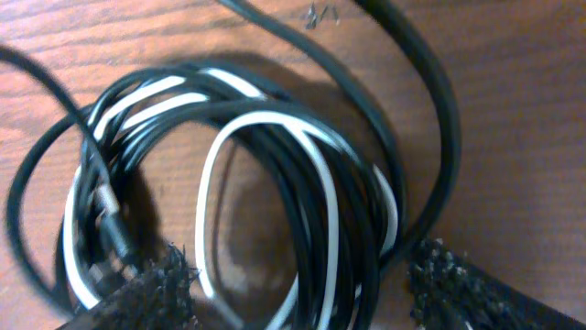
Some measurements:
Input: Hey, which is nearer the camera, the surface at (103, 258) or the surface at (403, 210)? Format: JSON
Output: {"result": "surface at (403, 210)"}
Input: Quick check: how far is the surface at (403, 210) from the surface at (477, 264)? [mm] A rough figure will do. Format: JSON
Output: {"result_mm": 28}
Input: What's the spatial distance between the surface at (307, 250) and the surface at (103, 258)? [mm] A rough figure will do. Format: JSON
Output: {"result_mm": 89}
